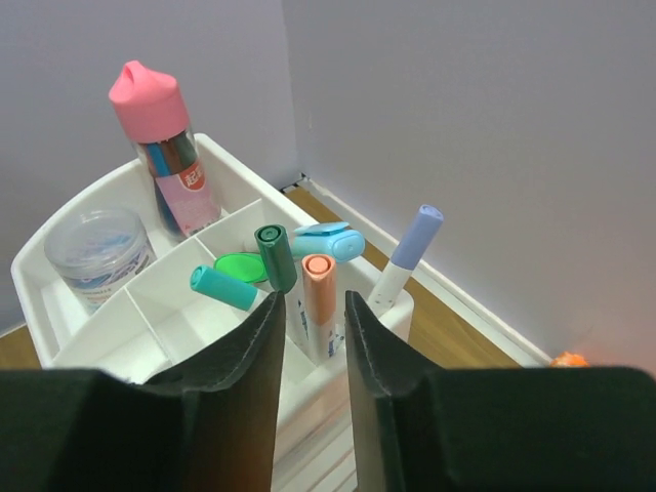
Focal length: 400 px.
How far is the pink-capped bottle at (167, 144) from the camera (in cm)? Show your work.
Real size: about 3.8 cm
Endpoints: (139, 157), (192, 134)
Apparent size = sqrt((192 - 139)^2 + (157 - 134)^2) = 58 px
Distance = focal length * real size / apparent size = 400 * 3.8 / 58 = 26.2 cm
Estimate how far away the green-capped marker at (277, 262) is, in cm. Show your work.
Real size: about 3.0 cm
Endpoints: (268, 226), (286, 292)
Apparent size = sqrt((286 - 268)^2 + (292 - 226)^2) = 68 px
Distance = focal length * real size / apparent size = 400 * 3.0 / 68 = 17.6 cm
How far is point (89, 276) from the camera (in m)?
0.249
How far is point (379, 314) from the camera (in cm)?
20.3
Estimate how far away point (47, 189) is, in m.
0.499
